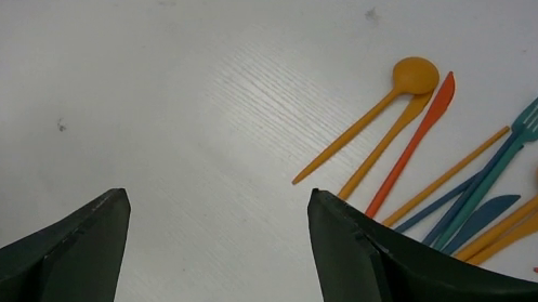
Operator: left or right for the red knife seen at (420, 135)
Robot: Should be right.
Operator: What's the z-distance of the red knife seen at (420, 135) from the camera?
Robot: Roughly 38.5 centimetres.
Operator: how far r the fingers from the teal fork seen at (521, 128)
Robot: Approximately 34.5 centimetres.
